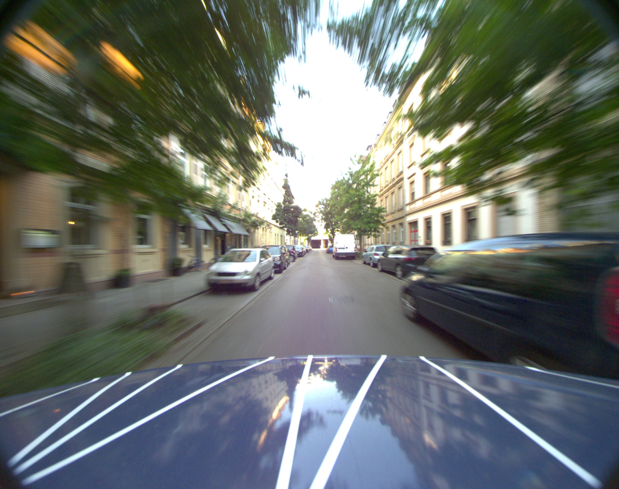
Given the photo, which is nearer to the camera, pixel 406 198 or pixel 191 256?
pixel 191 256

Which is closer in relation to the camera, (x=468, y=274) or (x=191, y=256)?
(x=468, y=274)

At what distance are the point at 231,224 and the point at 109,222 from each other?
370 inches

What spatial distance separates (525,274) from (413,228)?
1944 cm

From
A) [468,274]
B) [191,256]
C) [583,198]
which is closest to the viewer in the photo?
[468,274]

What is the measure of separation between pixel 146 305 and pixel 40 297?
2.25 meters

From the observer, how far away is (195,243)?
39.3 feet

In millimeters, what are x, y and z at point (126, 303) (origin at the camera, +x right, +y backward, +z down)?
(-5063, -5978, 1540)

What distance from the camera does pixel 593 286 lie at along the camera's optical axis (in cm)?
155

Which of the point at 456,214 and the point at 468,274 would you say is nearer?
the point at 468,274

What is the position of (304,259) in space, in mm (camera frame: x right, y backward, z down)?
(-651, -23867, 1375)

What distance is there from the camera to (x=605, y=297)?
4.78 feet

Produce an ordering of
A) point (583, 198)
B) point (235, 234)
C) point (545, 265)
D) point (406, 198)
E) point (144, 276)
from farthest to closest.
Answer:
point (406, 198)
point (235, 234)
point (144, 276)
point (583, 198)
point (545, 265)

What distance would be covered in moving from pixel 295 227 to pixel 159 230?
15.2 meters

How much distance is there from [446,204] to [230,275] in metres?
13.8

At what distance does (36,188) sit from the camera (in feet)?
17.2

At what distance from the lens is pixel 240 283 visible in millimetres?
6712

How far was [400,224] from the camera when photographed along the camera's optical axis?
21.9 metres

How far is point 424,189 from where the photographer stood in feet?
55.0

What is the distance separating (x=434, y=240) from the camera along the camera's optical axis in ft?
50.1

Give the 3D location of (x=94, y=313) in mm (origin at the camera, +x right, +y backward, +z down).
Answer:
(-5045, -5080, 1550)

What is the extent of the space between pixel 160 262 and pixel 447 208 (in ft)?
52.7

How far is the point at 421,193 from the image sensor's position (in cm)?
1713
